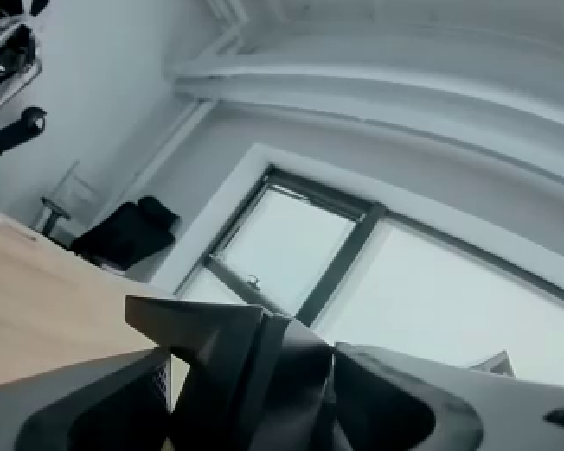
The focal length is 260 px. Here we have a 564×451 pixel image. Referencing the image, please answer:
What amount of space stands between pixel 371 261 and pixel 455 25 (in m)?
1.892

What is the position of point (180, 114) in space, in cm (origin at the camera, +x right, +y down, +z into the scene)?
(-87.3, -98.3, 208.1)

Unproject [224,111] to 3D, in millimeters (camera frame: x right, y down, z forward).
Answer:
(-517, -1056, 2244)

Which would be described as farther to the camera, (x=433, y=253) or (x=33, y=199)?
(x=33, y=199)

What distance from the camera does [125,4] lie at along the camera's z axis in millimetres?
1536

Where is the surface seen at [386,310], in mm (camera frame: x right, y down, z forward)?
(584, 467, 1394)

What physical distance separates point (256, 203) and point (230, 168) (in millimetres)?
344

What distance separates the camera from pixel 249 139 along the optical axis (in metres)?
1.921

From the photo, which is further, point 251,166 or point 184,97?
point 184,97

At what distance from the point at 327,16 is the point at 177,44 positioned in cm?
144.2

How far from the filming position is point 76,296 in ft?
1.714

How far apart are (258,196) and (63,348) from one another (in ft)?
5.717

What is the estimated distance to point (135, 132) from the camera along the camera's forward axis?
209.6 centimetres

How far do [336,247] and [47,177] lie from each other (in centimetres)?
230.5

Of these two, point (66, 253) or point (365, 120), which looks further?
point (365, 120)

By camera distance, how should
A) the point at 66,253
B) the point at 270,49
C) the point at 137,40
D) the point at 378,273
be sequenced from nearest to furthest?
the point at 66,253 → the point at 378,273 → the point at 137,40 → the point at 270,49

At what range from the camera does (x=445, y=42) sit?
1.484 metres

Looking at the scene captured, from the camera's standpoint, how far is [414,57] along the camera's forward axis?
1514 millimetres

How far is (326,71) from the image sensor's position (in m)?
1.188

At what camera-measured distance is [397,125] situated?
1312 mm

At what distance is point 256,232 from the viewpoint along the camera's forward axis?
1917 mm

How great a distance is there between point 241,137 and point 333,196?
0.852m

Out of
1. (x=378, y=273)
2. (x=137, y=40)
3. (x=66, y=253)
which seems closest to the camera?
(x=66, y=253)
